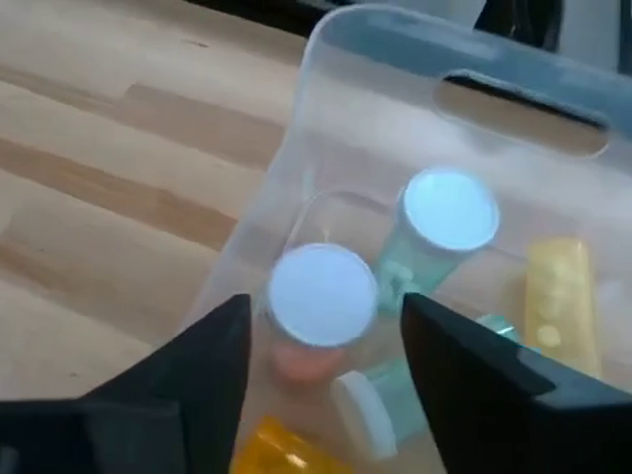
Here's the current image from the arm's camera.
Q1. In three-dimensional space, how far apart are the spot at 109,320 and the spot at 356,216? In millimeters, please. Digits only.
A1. 109

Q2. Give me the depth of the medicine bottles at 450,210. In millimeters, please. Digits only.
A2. 115

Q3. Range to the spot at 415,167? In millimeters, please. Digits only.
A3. 208

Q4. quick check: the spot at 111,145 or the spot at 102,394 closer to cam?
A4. spot at 102,394

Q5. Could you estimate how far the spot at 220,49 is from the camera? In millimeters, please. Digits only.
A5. 227

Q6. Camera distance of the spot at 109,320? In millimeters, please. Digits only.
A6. 156

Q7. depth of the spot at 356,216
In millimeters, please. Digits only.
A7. 191

